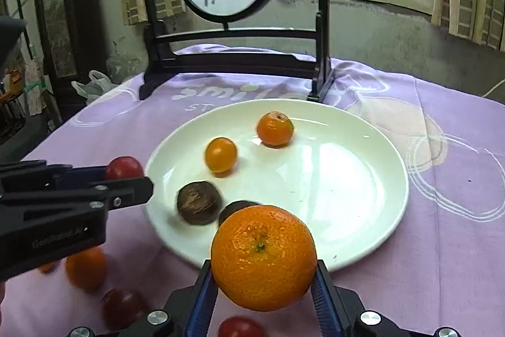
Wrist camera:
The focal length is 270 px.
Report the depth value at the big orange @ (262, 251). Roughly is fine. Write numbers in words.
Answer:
four inches
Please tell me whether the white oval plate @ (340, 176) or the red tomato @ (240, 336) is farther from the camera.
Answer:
the white oval plate
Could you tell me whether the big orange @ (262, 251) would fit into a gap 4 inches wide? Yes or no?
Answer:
yes
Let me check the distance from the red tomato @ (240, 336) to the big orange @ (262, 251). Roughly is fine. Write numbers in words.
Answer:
three inches
